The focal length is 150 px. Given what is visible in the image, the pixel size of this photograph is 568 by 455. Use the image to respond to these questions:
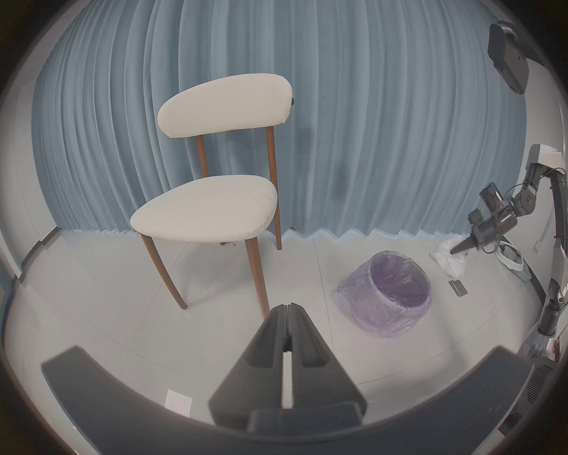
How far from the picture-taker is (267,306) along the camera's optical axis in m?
0.440

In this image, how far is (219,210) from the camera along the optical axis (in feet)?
1.048

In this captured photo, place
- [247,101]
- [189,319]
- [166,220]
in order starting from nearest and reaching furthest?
[166,220] → [247,101] → [189,319]

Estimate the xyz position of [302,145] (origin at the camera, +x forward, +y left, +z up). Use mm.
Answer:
(668, -87, 386)

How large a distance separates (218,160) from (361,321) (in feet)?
2.971

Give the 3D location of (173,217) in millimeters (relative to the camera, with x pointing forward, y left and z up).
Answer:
(300, 249, 23)

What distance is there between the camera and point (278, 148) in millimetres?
637

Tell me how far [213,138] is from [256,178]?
0.369 meters

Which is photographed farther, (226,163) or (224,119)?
(226,163)

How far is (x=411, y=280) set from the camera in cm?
42.9

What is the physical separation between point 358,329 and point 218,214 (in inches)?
24.43

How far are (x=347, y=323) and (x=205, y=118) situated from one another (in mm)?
906

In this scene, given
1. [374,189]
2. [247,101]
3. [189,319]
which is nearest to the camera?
[247,101]

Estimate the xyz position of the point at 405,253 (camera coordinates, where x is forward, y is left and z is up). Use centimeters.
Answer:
(80.0, -75.9, -16.2)

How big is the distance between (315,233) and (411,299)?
2.159 feet

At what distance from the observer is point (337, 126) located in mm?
620

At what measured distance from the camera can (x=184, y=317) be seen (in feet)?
1.670

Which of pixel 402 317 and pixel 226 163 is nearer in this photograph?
pixel 402 317

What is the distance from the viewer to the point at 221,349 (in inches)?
16.93

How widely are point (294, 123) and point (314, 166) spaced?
0.227 meters

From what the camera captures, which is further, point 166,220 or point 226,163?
point 226,163

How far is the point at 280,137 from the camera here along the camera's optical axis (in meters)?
0.614

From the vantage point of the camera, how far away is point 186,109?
1.259 feet
